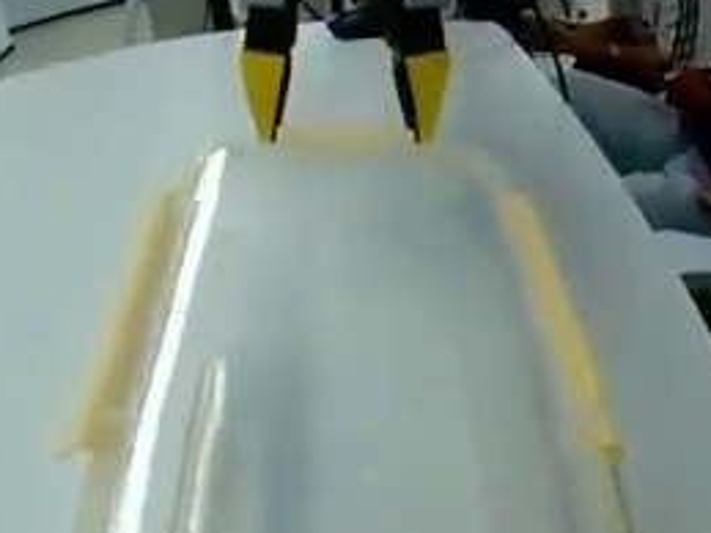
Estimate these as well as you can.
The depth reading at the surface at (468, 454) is 0.193 m.
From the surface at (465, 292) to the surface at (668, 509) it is 0.131 m.
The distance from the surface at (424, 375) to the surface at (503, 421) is 0.036 m.
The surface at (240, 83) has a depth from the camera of 0.547 m.
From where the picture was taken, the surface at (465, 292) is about 0.254 m away.
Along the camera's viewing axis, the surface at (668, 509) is 0.202 m out.
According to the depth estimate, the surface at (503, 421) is 0.204 m from the camera.
